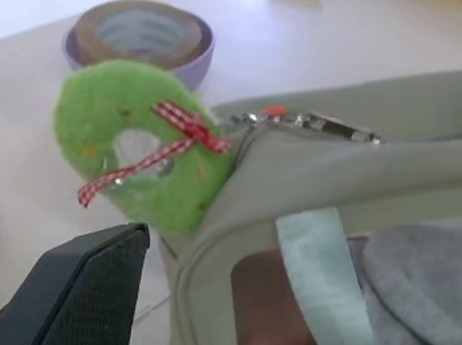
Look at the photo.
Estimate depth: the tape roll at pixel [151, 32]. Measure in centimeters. Approximately 49.3cm.
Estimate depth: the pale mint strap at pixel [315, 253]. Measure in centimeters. Approximately 19.4cm.
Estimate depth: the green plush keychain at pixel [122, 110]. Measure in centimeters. Approximately 19.2cm.
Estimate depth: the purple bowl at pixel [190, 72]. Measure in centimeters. Approximately 45.8cm.
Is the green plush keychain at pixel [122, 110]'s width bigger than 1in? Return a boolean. true
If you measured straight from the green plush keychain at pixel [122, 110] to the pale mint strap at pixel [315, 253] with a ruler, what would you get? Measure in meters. Best guess: 0.087m.
